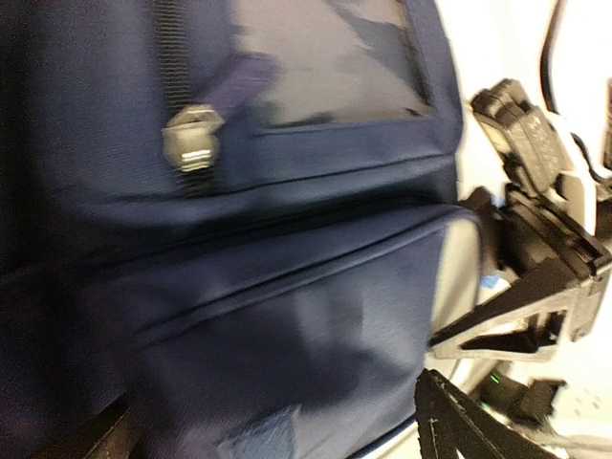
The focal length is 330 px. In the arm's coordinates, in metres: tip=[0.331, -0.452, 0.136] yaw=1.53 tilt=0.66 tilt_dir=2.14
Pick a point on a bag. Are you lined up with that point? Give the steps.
Bag: at (253, 229)
Where the gripper would land if it went straight down: (293, 383)
Offset right in the image ≈ -0.007 m
Offset up in the image ≈ 0.050 m
Image right, in the arm's axes = (cos(yaw), sin(yaw)) = (cos(1.53), sin(1.53)) = (0.041, 0.999)
Image up, in the arm's axes = (-sin(yaw), cos(yaw)) = (-0.999, 0.041)
Move = offset right * image right + offset up * image up = -0.007 * (0.041, 0.999) + 0.050 * (-0.999, 0.041) = (-0.050, -0.005) m
New position = tip + move = (0.331, -0.452) + (-0.050, -0.005) = (0.281, -0.457) m
Distance to move = sqrt((-0.050)^2 + (-0.005)^2) = 0.050 m
Lined up (within 0.02 m)? 0.050 >= 0.02, so no
